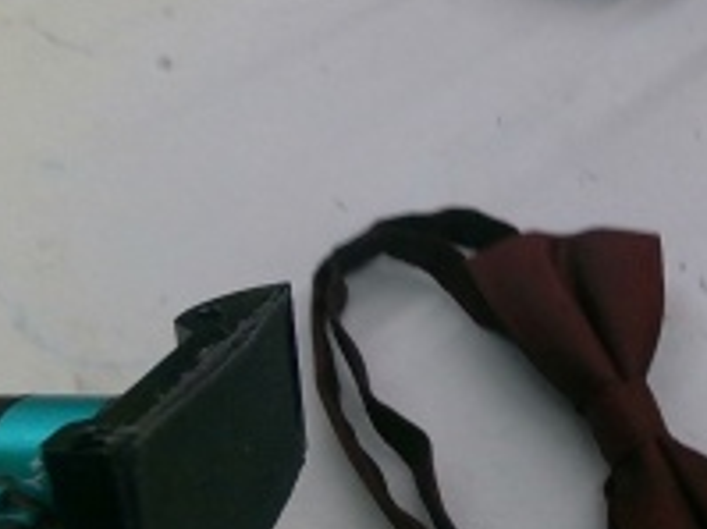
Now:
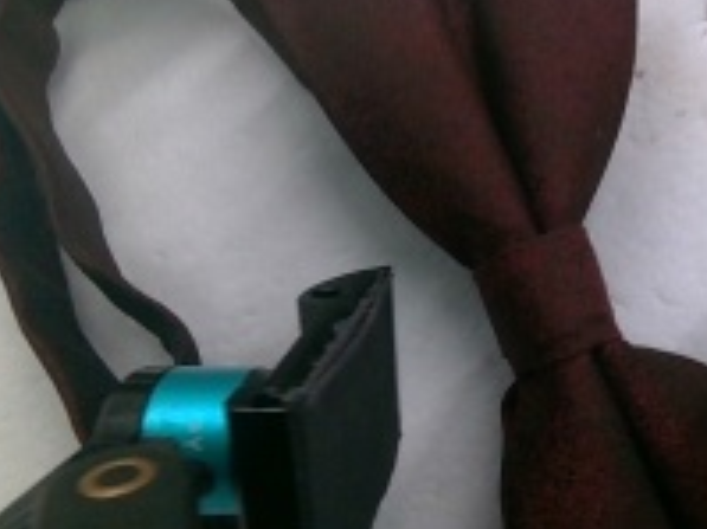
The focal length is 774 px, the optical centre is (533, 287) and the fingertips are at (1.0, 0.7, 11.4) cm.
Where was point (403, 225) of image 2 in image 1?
[543, 390]
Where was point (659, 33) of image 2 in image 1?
[674, 294]
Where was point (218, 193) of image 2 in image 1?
[430, 380]
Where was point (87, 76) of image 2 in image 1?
[354, 317]
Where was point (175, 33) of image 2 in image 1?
[402, 295]
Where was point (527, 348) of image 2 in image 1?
[618, 444]
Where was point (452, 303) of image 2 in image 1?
[568, 437]
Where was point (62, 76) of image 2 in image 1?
[341, 316]
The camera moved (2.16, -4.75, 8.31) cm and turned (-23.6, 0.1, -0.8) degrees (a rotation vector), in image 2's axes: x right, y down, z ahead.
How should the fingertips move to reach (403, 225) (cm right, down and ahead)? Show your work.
Match in image 1: (543, 390)
Lens distortion: small
Without the rotation = (543, 390) rotated by (23.6, -0.1, 0.8) degrees = (543, 65)
Parallax in y = 65 - 225 = -160 px
Pixels from centre = 65 - 287 = -222 px
Depth = (focal length × move down - pixels from centre × move ahead) / parallax = (774 × (-4.75) - (-222) × 8.31) / (-160) = (-3676.5 - (-1844.82)) / (-160) = -1831.68 / (-160) = 11.4 cm
Right of the camera = (x - centre x) × depth / focal length = (403 - 533) × 11.4 / 774 = -1.9 cm
Down from the camera = (y - centre y) × depth / focal length = (225 - 287) × 11.4 / 774 = -0.9 cm
Offset = (right, down, depth) - fingertips = (-1.9, -0.9, 11.4) - (1.0, 0.7, 11.4) = (-2.9, -1.6, 0.0) cm
Between the fingers? maybe
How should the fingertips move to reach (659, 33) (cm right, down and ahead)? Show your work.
Match in image 1: (674, 294)
Lens distortion: small
Without the rotation = (674, 294) rotated by (23.6, -0.1, 0.8) degrees = (687, -41)
Parallax in y = -41 - 33 = -74 px
Pixels from centre = -41 - 287 = -328 px
Depth = (focal length × move down - pixels from centre × move ahead) / parallax = (774 × (-4.75) - (-328) × 8.31) / (-74) = (-3676.5 - (-2725.68)) / (-74) = -950.82 / (-74) = 12.8 cm
Right of the camera = (x - centre x) × depth / focal length = (659 - 533) × 12.8 / 774 = 2.1 cm
Down from the camera = (y - centre y) × depth / focal length = (33 - 287) × 12.8 / 774 = -4.2 cm
Offset = (right, down, depth) - fingertips = (2.1, -4.2, 12.8) - (1.0, 0.7, 11.4) = (1.1, -4.9, 1.4) cm
Between the fingers? no
